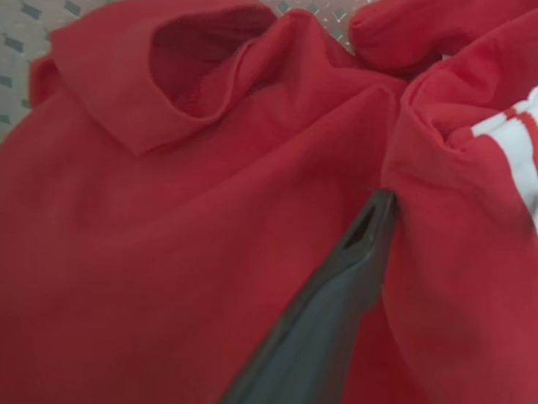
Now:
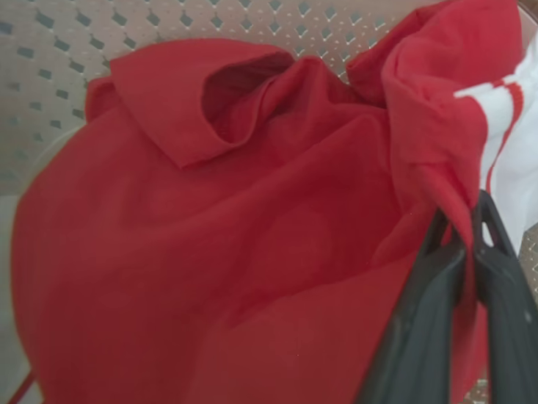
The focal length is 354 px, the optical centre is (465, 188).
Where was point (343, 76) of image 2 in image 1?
[343, 38]
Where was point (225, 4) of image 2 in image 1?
out of view
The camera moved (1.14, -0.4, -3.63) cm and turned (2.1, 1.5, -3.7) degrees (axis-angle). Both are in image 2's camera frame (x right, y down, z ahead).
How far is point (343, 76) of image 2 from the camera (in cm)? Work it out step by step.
In image 1: (343, 38)
Lens distortion: small
With the camera's turn undone = (343, 38) rotated by (-2.1, -1.5, 3.7) degrees = (344, 44)
Shift in y = 44 - 76 = -32 px
Pixels from centre = 44 - 188 = -144 px
Depth = (focal length · move down - pixels from centre · move ahead) / shift = (354 · (-0.4) - (-144) · (-3.63)) / (-32) = (-141.6 - 522.72) / (-32) = -664.32 / (-32) = 20.8 cm
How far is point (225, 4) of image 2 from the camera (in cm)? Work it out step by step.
In image 1: out of view, so can't triangulate
Depth ≈ 15.5 cm
